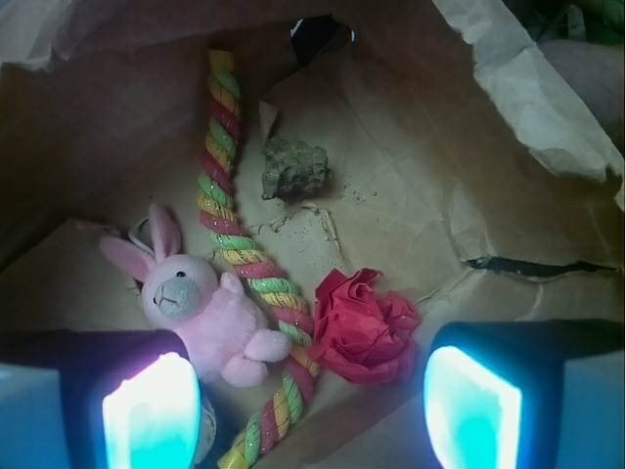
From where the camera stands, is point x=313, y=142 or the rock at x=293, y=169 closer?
rock at x=293, y=169
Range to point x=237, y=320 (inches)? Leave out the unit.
6
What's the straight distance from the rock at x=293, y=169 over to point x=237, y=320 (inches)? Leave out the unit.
3
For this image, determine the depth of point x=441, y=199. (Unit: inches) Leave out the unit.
7
